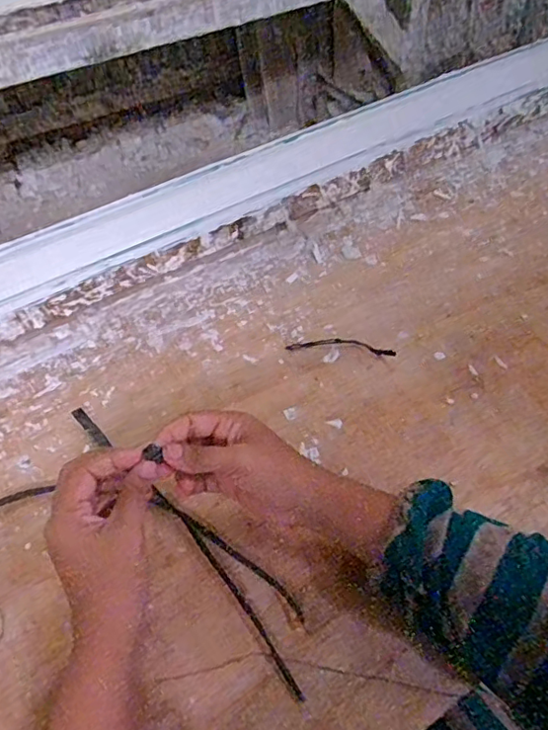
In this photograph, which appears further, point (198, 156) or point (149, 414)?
point (198, 156)

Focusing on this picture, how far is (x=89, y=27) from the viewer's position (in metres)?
1.242

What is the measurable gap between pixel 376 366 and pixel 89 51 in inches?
44.39

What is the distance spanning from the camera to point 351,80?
7.264 feet

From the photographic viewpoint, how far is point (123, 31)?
1.281m

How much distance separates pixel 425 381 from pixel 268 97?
2.218 meters

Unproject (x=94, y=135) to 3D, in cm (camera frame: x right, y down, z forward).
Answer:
(-72.4, -92.5, 230.0)

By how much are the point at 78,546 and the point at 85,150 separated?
2.257 meters

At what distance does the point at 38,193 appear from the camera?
7.309 feet

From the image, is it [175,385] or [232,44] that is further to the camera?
[232,44]

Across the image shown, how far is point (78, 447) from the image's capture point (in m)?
0.505

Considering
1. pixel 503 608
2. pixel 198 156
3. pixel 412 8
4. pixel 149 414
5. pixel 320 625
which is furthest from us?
pixel 198 156

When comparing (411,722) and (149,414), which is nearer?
(411,722)

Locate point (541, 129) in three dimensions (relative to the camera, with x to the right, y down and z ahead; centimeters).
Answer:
(37.7, -33.1, 78.1)

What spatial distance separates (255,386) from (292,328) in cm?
8.2

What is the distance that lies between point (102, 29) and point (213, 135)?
4.035ft

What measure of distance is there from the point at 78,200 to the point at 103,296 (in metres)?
1.880

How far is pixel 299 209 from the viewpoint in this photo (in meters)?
0.675

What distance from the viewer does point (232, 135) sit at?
8.110 feet

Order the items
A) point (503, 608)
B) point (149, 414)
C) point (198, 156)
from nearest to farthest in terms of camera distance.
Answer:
1. point (503, 608)
2. point (149, 414)
3. point (198, 156)

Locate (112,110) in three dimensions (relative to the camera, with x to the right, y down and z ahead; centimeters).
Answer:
(-65.6, -103.5, 231.2)

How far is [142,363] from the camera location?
0.561 m

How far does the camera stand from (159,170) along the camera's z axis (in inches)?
95.14
